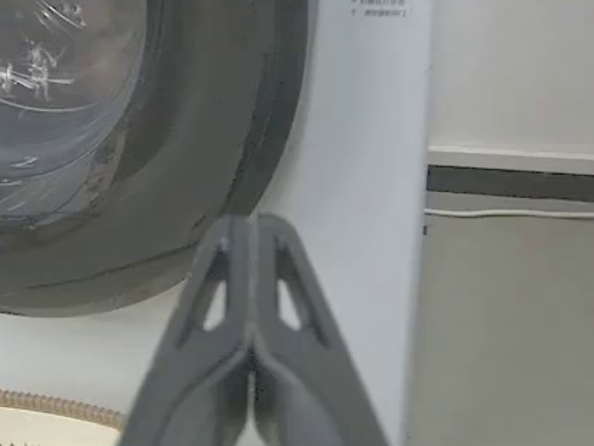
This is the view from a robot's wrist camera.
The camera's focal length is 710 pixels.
- Which of point x=358, y=228 and point x=522, y=267 is at the greater distance from the camera?
- Out of point x=358, y=228 and point x=522, y=267, the one further from the camera is point x=522, y=267.
- does point x=371, y=306 exceed 20 cm in distance from the camera
Reply YES or NO.
- YES
- Quick one: depth of point x=457, y=348 in cm?
- Looking through the camera, point x=457, y=348 is about 80.2 cm away.
- Camera distance of point x=371, y=142 in cm?
- Seen from the camera, point x=371, y=142 lies at a depth of 42.2 cm.
- What's the camera depth reading for point x=426, y=394 in cm?
- The distance between the lens and point x=426, y=394 is 74.9 cm.
- Find the distance between point x=457, y=348 and point x=371, y=142. In cm, please.
- The 3D distance between point x=457, y=348 and point x=371, y=142 comes to 44.4 cm.
